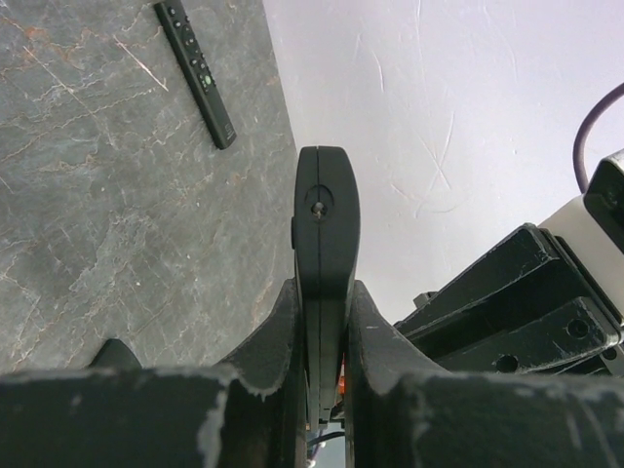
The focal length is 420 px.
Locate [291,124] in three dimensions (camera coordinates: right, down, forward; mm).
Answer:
(-36, -190, 734)

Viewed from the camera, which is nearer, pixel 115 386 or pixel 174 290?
pixel 115 386

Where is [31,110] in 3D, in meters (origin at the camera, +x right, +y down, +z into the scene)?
(-0.171, -0.076, 0.265)

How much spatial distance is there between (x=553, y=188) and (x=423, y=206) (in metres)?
0.22

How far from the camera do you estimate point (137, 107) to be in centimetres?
35.8

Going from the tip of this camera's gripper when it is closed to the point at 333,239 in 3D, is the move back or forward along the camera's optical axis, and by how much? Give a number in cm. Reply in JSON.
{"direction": "back", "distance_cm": 6.2}

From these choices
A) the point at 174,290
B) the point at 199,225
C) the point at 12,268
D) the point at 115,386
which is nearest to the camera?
the point at 115,386

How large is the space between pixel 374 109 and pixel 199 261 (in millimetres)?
450

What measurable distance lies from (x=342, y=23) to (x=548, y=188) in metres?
0.45

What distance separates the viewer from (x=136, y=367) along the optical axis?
0.31 metres

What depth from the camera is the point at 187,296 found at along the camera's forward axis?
390 mm

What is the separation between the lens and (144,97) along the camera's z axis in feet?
1.21

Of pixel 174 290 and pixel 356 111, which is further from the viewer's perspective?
pixel 356 111

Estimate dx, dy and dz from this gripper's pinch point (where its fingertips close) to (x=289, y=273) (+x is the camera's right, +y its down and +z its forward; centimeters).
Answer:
(-3.9, 4.0, 48.4)

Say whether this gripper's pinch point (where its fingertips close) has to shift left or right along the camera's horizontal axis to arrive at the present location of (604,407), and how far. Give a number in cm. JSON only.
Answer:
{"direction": "right", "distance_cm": 1.7}

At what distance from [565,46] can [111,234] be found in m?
0.69

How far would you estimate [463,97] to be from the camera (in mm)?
687

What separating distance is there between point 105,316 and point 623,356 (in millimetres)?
305

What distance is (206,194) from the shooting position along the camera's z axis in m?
0.44

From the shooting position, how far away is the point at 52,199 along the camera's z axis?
27.0 cm

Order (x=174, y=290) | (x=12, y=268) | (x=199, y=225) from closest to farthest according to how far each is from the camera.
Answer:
1. (x=12, y=268)
2. (x=174, y=290)
3. (x=199, y=225)

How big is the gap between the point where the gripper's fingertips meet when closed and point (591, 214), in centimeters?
13.2

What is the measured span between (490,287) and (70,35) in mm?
319

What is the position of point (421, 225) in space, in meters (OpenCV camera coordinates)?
(0.204, -0.015, 0.772)

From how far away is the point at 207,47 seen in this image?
483 mm

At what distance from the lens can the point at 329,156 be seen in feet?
0.30

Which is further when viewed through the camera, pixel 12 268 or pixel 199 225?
pixel 199 225
